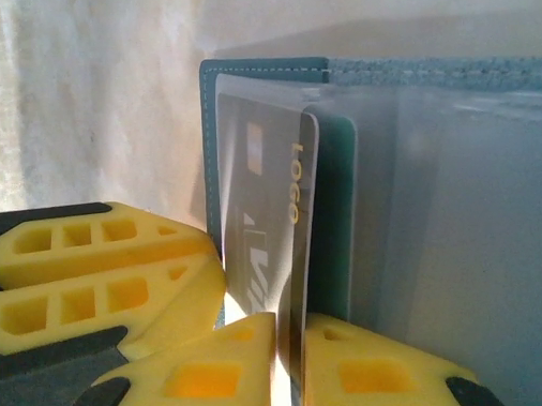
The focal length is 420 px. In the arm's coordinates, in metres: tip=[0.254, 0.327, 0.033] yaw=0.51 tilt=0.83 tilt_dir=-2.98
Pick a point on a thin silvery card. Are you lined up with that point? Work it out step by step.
Thin silvery card: pixel (268, 143)
Going straight down, the gripper lands at: (316, 318)
Error right in the image ≈ -0.010 m
Error up in the image ≈ 0.041 m
Image right, in the arm's axes = (cos(yaw), sin(yaw)) = (cos(0.51), sin(0.51)) = (0.873, 0.488)
Image up, in the arm's axes = (-sin(yaw), cos(yaw)) = (-0.488, 0.873)
Move = error right × image right + error up × image up = -0.010 × (0.873, 0.488) + 0.041 × (-0.488, 0.873) = (-0.029, 0.031) m
Goal = tip + move = (0.254, 0.327) + (-0.029, 0.031) = (0.225, 0.358) m
Length of the move = √((-0.029)² + 0.031²) = 0.042 m
Lined up (within 0.02 m)? 0.042 ≥ 0.02, so no
